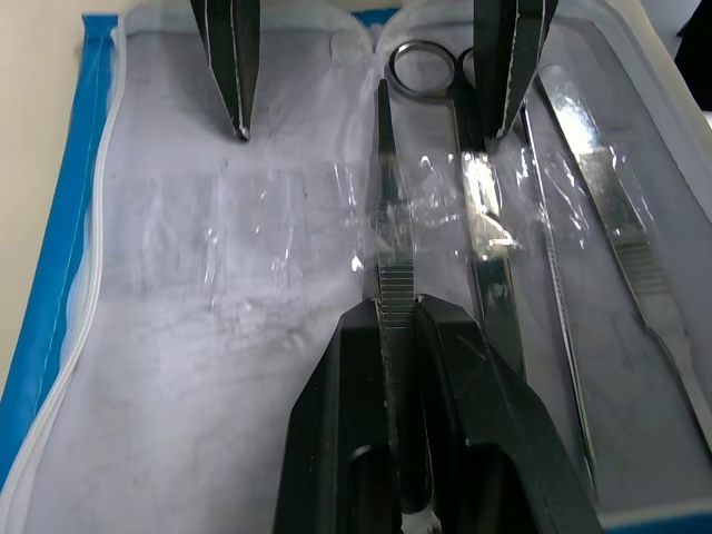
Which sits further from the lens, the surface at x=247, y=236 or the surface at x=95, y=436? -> surface at x=247, y=236
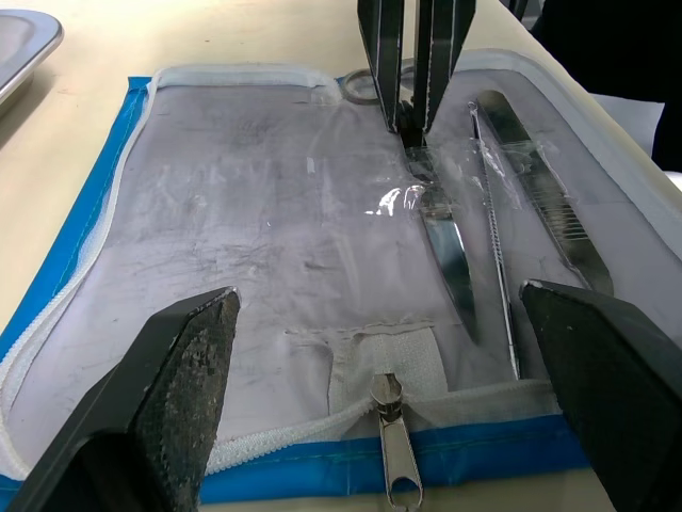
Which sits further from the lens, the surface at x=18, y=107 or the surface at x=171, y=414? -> surface at x=18, y=107
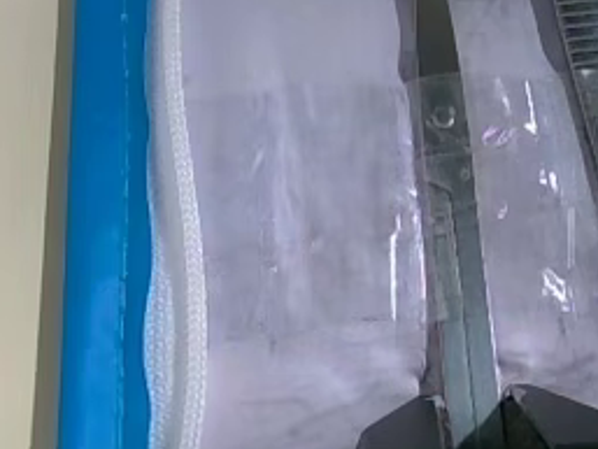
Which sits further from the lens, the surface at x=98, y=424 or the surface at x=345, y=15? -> surface at x=345, y=15
